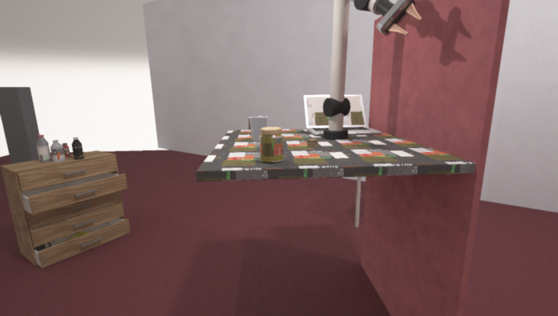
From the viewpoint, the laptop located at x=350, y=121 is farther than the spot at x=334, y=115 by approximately 0.33 m.
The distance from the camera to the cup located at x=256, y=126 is 1.17 m.
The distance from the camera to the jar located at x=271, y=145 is 0.80 m.
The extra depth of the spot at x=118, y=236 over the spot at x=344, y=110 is 0.93 m.
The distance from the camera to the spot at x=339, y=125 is 1.20 m.
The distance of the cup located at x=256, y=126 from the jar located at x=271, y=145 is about 0.39 m.
